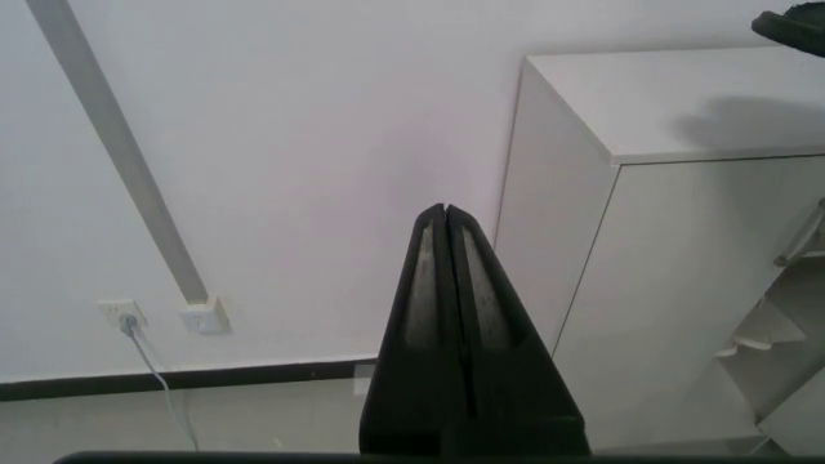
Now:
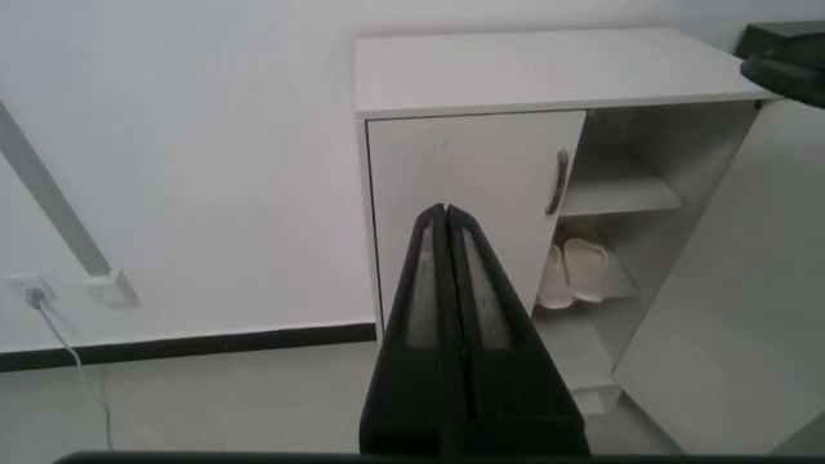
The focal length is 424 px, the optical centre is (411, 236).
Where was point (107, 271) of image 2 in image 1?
[205, 299]
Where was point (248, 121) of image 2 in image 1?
[386, 145]
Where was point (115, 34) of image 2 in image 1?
[261, 52]
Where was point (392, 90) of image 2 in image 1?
[640, 131]
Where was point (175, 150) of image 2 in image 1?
[302, 176]
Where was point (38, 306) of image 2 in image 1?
[130, 332]
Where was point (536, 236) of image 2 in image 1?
[749, 287]
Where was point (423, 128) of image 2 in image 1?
[691, 179]
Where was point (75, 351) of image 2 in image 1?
[162, 376]
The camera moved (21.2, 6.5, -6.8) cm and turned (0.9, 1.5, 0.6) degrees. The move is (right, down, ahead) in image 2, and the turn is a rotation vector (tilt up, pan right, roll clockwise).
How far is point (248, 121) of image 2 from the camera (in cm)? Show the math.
Match in image 1: (386, 145)
Lens distortion: small
With the camera's turn undone = (386, 145) rotated by (-0.9, -1.5, -0.6) degrees = (374, 152)
Parallax in x = 374 - 248 = 126 px
Pixels from centre = 374 - 411 = -37 px
Depth = (focal length * move right - pixels from centre * move ahead) / parallax = (424 * 21.2 - (-37) * (-6.8)) / 126 = (8988.8 - 251.6) / 126 = 8737.2 / 126 = 69.3 cm
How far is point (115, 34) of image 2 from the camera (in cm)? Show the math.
Match in image 1: (261, 52)
Lens distortion: small
With the camera's turn undone = (261, 52) rotated by (-0.9, -1.5, -0.6) degrees = (248, 60)
Parallax in x = 248 - 115 = 133 px
Pixels from centre = 248 - 411 = -163 px
Depth = (focal length * move right - pixels from centre * move ahead) / parallax = (424 * 21.2 - (-163) * (-6.8)) / 133 = (8988.8 - 1108.4) / 133 = 7880.4 / 133 = 59.3 cm
